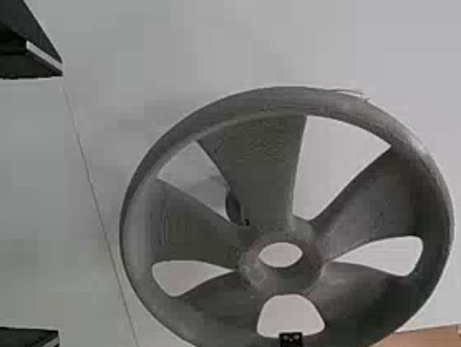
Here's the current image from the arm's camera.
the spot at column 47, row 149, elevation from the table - 0 mm
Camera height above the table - 423 mm
